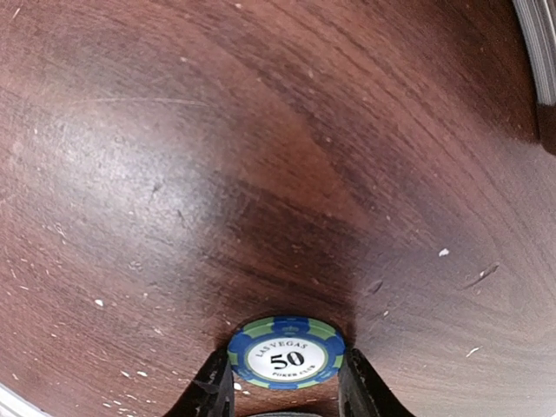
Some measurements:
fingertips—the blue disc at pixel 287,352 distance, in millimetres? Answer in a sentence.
The Euclidean distance from the gripper fingertips to the blue disc at pixel 287,352 is 12 mm.
